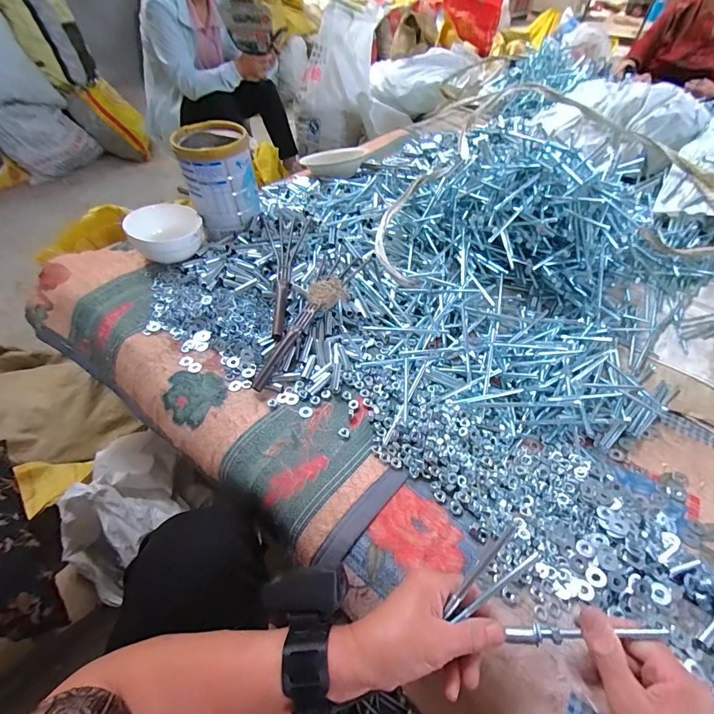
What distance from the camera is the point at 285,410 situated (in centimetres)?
50.6

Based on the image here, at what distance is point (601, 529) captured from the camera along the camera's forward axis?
0.424 m

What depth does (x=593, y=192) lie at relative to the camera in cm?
64.5

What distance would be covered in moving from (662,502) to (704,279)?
1.827 feet

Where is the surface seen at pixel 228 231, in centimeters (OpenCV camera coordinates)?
(-24.9, -24.3, 71.7)

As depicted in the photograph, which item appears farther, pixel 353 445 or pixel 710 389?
pixel 710 389

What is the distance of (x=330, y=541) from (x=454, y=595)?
144 millimetres

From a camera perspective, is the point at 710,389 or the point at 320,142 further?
the point at 320,142

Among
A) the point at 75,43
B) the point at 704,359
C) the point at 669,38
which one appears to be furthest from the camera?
the point at 75,43

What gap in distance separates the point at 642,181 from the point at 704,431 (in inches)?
29.40

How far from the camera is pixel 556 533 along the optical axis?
1.403 feet

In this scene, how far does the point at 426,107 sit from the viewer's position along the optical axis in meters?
1.714

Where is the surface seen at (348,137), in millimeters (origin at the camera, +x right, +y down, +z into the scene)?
(-42, -1046, 1762)

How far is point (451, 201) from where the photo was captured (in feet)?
2.383

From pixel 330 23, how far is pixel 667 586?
6.345 ft

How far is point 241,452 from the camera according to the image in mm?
461

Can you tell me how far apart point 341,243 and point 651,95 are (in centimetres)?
92.0

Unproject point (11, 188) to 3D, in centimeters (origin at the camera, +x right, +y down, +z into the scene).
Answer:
(-160.4, -78.3, 172.0)

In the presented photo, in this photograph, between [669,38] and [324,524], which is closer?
[324,524]

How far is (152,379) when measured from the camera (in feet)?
1.751

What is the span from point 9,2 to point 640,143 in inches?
103.13

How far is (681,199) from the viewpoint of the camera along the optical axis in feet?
2.824

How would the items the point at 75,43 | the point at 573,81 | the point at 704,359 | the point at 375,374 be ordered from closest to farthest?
the point at 375,374 < the point at 704,359 < the point at 573,81 < the point at 75,43
